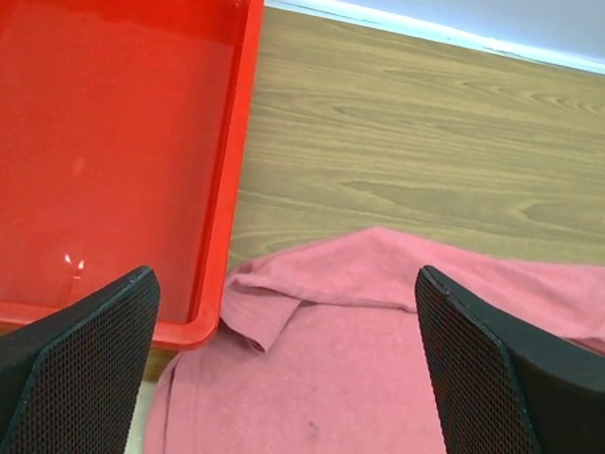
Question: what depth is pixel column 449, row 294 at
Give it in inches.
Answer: 4.8 inches

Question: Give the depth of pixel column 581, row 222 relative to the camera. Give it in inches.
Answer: 21.2 inches

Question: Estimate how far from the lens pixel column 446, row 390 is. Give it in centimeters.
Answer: 12.3 centimeters

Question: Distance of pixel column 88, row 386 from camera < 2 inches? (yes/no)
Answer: no

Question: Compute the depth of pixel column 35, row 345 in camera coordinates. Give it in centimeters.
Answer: 9.0 centimeters

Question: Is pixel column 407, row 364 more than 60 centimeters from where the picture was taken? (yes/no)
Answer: no

